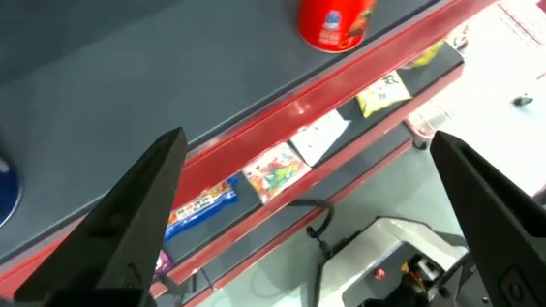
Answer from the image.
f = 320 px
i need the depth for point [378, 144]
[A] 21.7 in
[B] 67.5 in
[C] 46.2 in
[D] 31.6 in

C

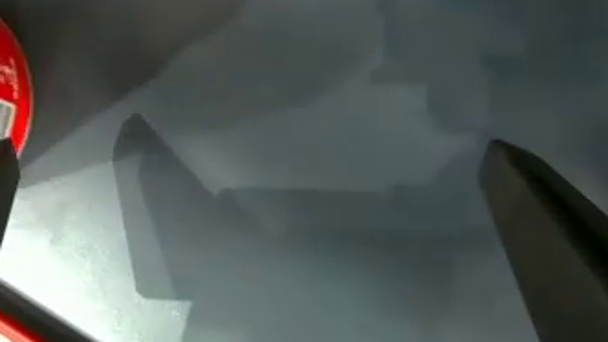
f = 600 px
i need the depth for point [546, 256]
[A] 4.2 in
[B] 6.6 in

A

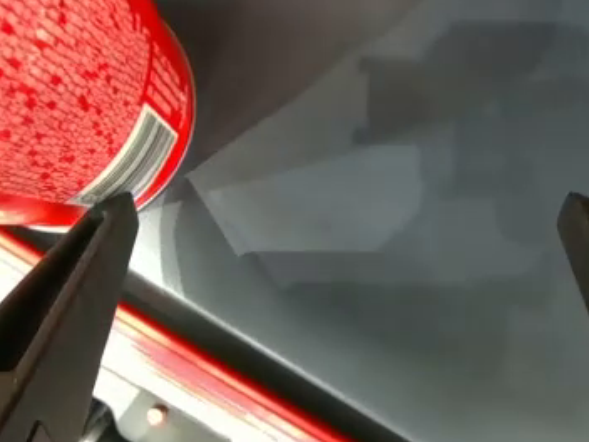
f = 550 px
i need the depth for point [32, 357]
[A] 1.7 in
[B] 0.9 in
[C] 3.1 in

C

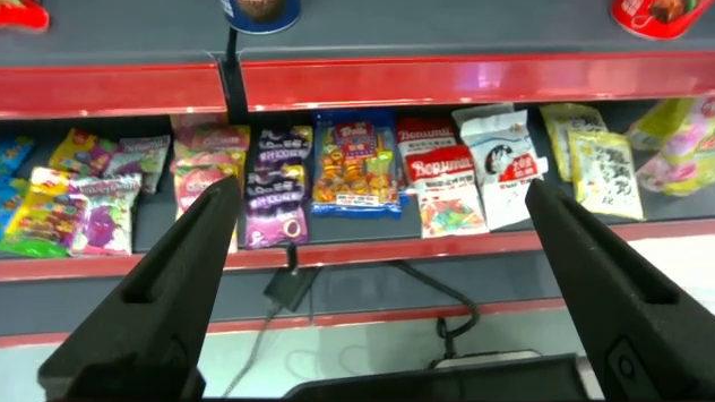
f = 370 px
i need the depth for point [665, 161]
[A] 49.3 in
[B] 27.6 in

B

